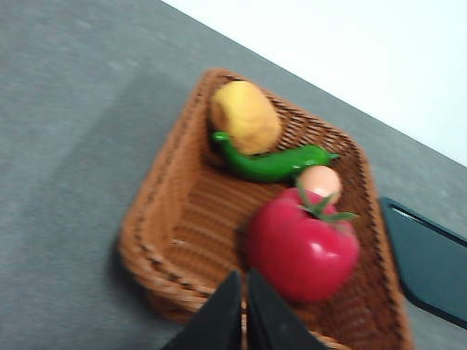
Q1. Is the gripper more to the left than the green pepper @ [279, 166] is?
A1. yes

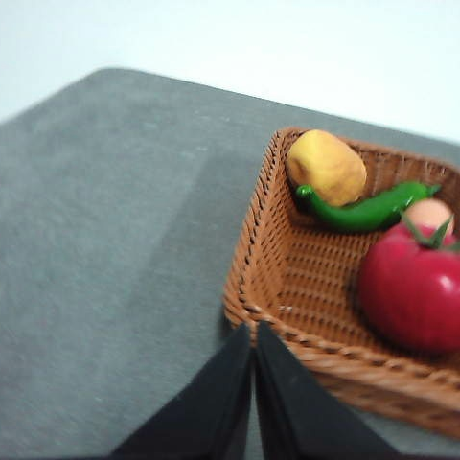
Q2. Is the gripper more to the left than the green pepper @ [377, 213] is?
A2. yes

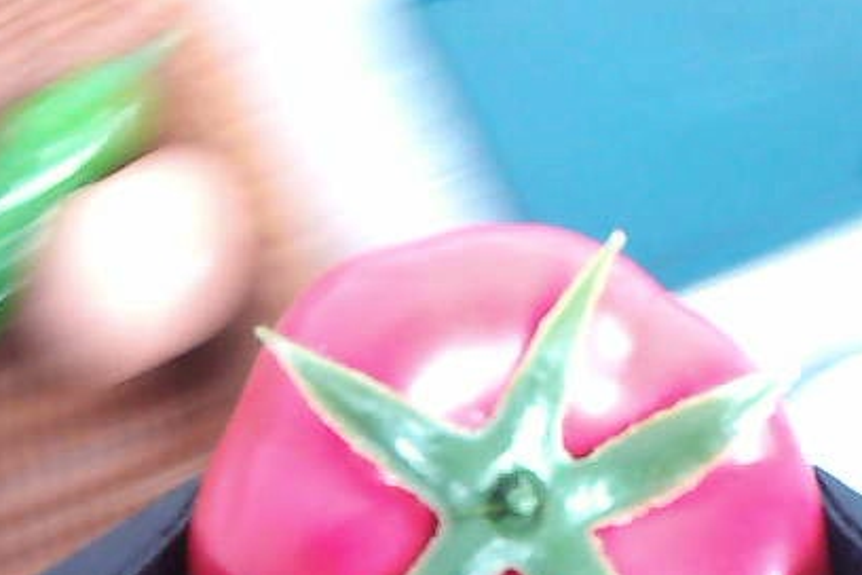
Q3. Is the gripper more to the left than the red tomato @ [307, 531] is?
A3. no

